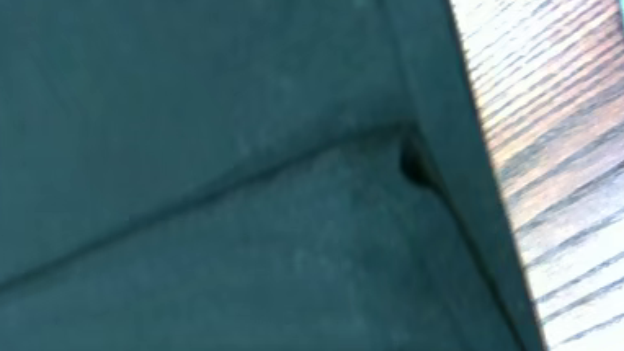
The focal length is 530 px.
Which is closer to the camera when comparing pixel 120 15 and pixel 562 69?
pixel 562 69

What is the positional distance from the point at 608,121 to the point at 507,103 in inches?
1.09

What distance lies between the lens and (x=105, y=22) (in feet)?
0.68

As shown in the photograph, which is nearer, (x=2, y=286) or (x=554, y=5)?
(x=554, y=5)

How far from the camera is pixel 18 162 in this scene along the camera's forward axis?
24.7 cm

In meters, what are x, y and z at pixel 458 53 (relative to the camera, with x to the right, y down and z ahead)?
(0.045, -0.038, 0.176)

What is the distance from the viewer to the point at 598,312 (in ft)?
0.62

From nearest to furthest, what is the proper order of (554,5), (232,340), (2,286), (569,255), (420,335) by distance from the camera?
(554,5)
(569,255)
(420,335)
(232,340)
(2,286)

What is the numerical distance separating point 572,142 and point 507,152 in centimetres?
1.8

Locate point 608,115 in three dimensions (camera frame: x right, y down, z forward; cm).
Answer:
(8.5, -1.7, 17.0)

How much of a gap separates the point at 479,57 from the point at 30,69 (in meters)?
0.19

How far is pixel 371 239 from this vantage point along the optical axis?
0.20 metres

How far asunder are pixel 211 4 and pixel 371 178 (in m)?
0.09

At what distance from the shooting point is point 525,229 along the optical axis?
0.19 metres

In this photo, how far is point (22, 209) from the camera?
257 mm

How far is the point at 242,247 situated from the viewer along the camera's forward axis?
8.80 inches

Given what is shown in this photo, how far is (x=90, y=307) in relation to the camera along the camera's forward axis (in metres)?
0.26

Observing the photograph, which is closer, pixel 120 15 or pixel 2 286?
pixel 120 15

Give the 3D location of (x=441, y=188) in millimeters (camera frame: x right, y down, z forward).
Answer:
(44, 5, 192)

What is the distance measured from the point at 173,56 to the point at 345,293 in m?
0.12

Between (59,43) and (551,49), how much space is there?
18.5 cm

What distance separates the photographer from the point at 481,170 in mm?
186

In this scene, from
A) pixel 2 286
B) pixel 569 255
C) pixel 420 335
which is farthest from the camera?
pixel 2 286
